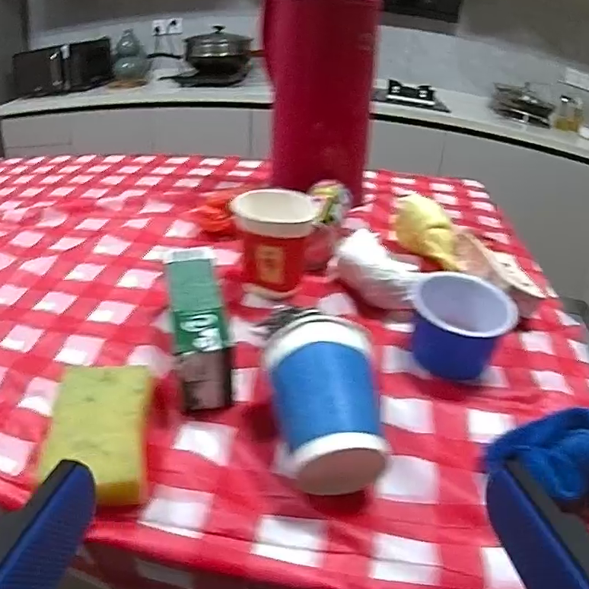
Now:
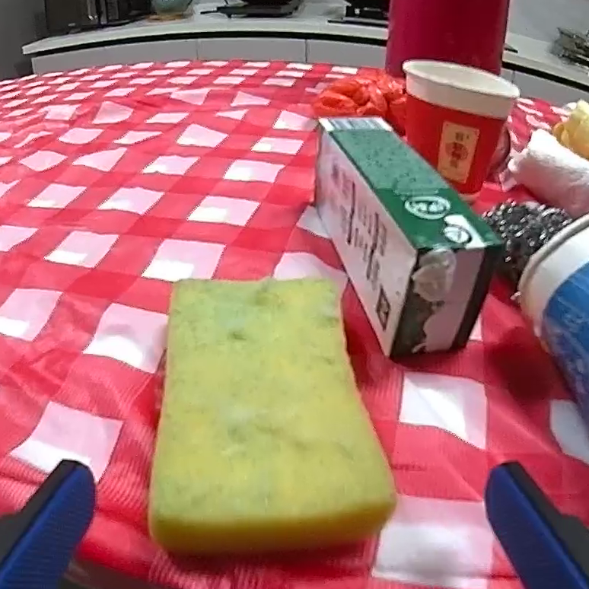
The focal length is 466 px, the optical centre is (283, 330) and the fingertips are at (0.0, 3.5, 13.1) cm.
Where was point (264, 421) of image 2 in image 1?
[90, 441]
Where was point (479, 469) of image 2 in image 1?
[212, 476]
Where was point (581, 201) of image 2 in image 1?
[372, 290]
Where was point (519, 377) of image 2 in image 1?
[262, 425]
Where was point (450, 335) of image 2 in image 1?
[215, 399]
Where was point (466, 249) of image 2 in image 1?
[206, 351]
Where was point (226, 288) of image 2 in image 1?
[90, 371]
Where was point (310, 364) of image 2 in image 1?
[121, 414]
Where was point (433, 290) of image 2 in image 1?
[193, 374]
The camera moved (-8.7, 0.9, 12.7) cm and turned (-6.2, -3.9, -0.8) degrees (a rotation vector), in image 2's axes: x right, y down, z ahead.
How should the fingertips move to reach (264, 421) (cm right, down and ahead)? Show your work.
Match in image 1: (90, 441)
Lens distortion: too large to triangulate
Estimated depth ≈ 12.7 cm
Right of the camera = (x − centre x) × depth / focal length = (264 − 283) × 12.7 / 466 = -0.5 cm
Down from the camera = (y − centre y) × depth / focal length = (421 − 330) × 12.7 / 466 = 2.5 cm
From the fingertips = (right, down, depth) − fingertips = (-0.5, 2.5, 12.7) − (0.0, 3.5, 13.1) = (-0.5, -1.0, -0.4) cm
Between the fingers? maybe
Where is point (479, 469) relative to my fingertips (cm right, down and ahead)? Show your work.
Match in image 1: (212, 476)
Lens distortion: too large to triangulate
Estimated depth ≈ 13.7 cm
Right of the camera ≈ 6.3 cm
Down from the camera ≈ 4.5 cm
From the fingertips = (right, down, depth) − fingertips = (6.3, 4.5, 13.7) − (0.0, 3.5, 13.1) = (6.3, 1.0, 0.6) cm
Between the fingers? no
